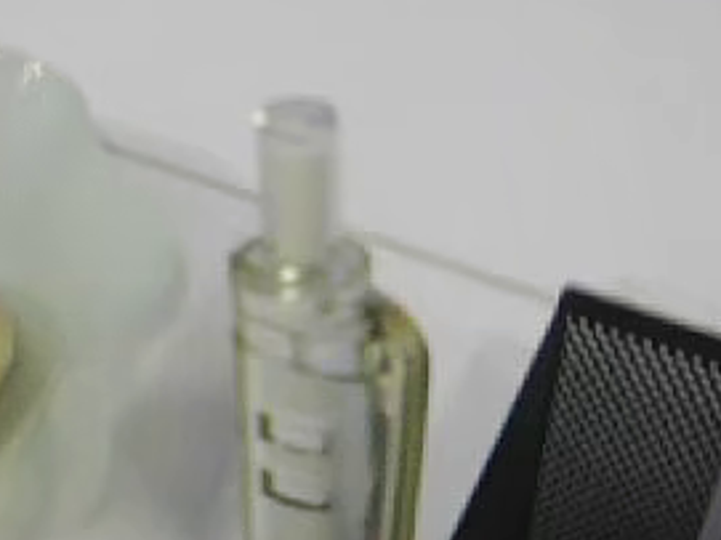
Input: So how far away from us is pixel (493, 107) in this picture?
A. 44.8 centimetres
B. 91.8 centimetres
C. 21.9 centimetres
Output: A
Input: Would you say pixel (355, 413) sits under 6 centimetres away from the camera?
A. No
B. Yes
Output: A
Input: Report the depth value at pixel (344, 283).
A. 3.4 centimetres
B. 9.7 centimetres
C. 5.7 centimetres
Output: B
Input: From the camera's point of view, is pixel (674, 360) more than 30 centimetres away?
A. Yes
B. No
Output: B
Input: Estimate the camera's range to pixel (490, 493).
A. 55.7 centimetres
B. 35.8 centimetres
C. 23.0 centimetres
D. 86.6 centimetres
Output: C
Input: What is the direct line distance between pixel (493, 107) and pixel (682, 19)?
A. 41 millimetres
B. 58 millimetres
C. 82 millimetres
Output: C
